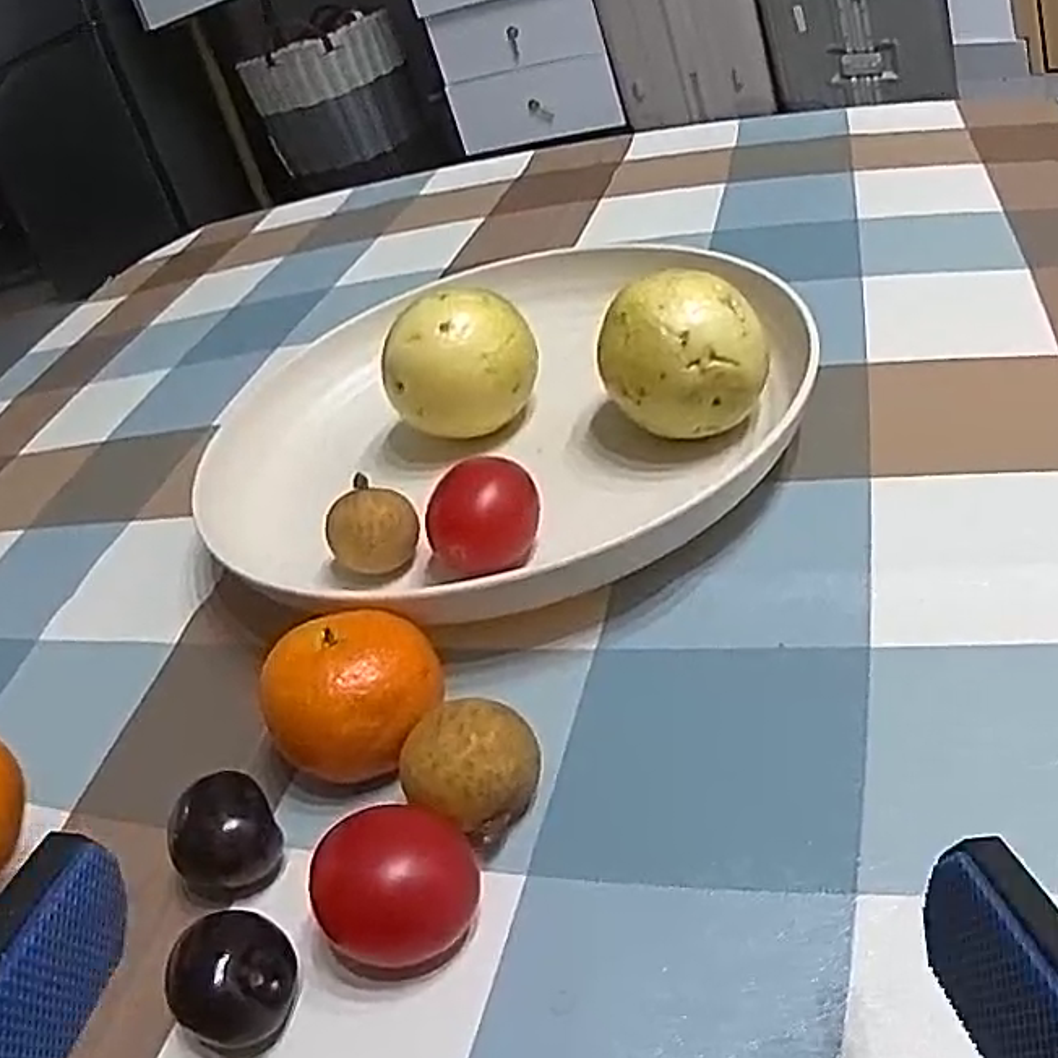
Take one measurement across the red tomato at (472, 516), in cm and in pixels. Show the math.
Physical span: about 2.9 cm
Edges: (425, 516), (539, 516)
Apparent span = 539 - 425 = 114 px
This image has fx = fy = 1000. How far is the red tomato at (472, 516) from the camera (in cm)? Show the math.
Depth = focal length * physical span / apparent span = 1000 * 2.9 / 114 = 25.4 cm
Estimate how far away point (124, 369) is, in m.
0.501
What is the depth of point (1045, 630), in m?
0.204
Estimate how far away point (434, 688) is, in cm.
21.8
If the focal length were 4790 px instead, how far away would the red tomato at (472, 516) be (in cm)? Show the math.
Depth = focal length * physical span / apparent span = 4790 * 2.9 / 114 = 121.9 cm
